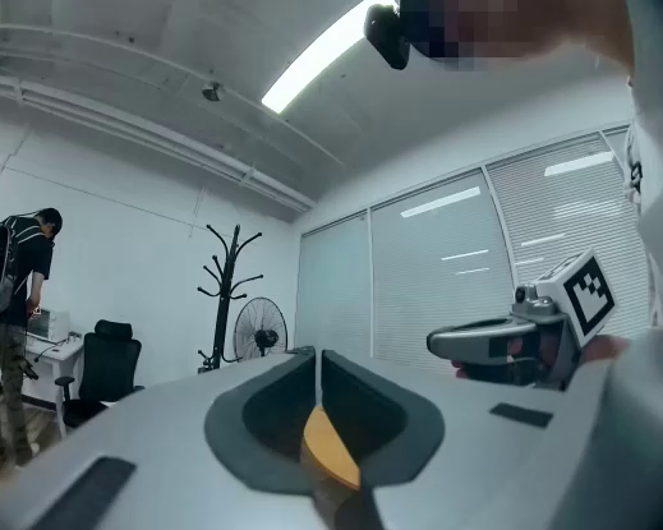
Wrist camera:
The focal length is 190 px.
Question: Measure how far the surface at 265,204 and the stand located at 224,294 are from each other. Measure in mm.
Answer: Straight line: 2105mm.

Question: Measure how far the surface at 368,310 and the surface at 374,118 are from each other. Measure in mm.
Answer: Straight line: 2422mm.

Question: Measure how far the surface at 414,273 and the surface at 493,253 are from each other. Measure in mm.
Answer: Straight line: 606mm.

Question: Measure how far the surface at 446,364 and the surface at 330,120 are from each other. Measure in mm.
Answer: Straight line: 2885mm.

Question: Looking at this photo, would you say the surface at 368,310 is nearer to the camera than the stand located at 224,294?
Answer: no

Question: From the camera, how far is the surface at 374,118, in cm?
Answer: The surface at 374,118 sits about 216cm away.

